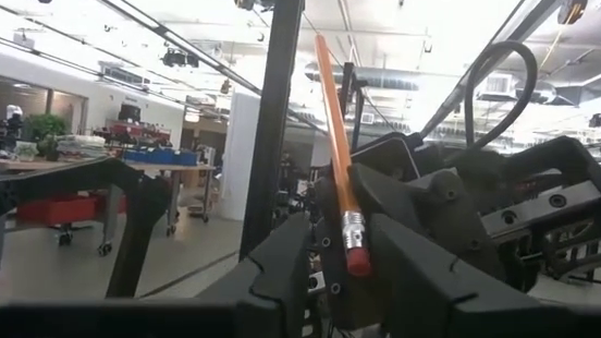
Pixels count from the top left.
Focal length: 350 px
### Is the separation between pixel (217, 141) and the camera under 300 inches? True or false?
true

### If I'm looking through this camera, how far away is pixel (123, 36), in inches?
213.6 inches

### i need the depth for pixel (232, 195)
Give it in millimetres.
5630 millimetres

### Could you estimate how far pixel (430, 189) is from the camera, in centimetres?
16.3 centimetres

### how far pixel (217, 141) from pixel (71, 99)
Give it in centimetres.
214.9 centimetres

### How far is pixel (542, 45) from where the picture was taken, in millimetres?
4258 millimetres

